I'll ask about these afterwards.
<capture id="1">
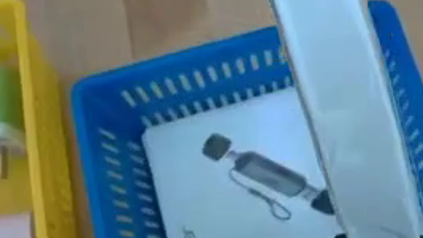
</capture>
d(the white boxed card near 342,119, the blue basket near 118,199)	7.0 inches
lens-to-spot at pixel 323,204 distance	9.7 inches
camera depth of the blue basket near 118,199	9.6 inches
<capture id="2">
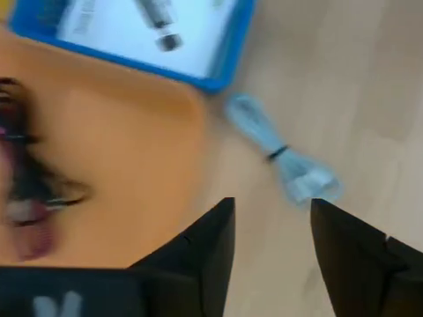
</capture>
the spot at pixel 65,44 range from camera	7.8 inches
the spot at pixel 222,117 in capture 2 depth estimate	9.3 inches
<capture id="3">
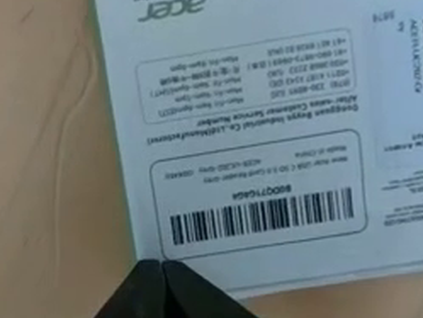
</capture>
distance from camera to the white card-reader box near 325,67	4.4 inches
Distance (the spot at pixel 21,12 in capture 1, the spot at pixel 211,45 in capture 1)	3.7 inches
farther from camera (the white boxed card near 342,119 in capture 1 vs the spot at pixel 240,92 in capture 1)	the spot at pixel 240,92 in capture 1
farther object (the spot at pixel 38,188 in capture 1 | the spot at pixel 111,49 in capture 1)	the spot at pixel 111,49 in capture 1
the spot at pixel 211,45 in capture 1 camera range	9.7 inches
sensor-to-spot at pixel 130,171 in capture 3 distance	4.3 inches
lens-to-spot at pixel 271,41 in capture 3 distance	4.3 inches
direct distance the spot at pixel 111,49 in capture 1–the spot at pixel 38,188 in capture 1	4.4 inches
